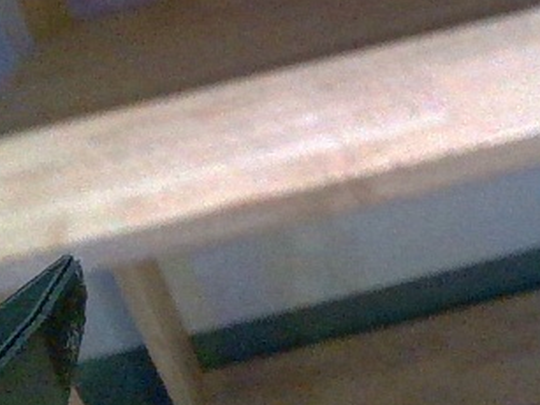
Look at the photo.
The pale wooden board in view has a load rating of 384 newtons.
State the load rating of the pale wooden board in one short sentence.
The board's load rating is 384 newtons.
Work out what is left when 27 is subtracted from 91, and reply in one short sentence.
Subtracting 27 from 91 leaves 64.
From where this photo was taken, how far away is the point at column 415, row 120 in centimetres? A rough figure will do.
30 cm
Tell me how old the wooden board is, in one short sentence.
I can't tell the board's age from the photo.
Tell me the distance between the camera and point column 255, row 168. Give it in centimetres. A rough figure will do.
30 cm
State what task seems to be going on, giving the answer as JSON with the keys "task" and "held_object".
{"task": "unclear; the gripper seems to be moving or positioned near a wooden structure", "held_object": null}
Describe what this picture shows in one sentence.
A blurry, tilted close-up shows a pale wooden board or beam with a wooden post below it, a light wall with a dark strip along its base, and a dark gripper tip at the lower left.
